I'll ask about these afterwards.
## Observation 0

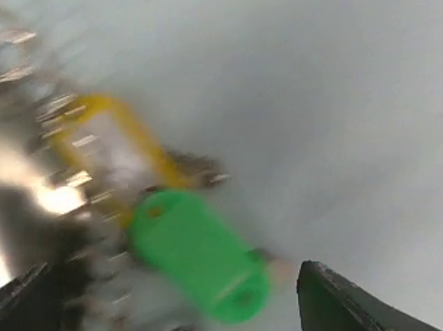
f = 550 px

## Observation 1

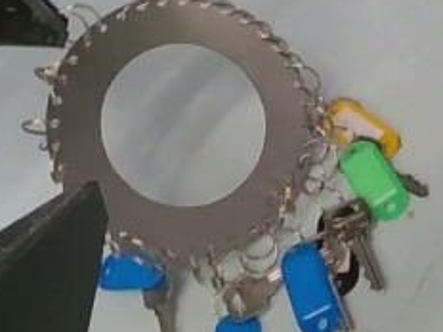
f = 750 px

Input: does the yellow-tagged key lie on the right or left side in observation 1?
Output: Right.
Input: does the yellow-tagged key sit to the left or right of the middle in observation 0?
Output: Left.
